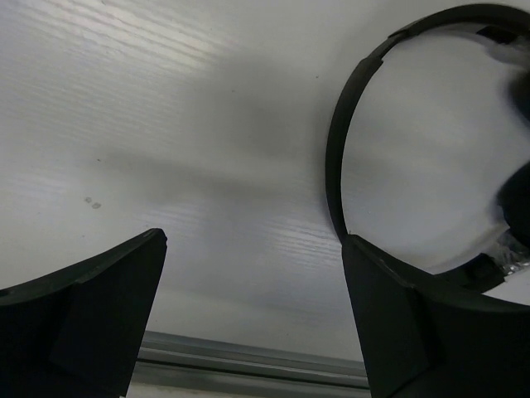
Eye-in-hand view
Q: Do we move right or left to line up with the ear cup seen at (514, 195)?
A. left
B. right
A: B
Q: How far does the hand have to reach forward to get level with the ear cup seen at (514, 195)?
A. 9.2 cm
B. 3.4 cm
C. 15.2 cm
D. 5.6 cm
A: D
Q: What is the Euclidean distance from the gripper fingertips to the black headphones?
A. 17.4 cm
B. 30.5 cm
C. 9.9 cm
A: A
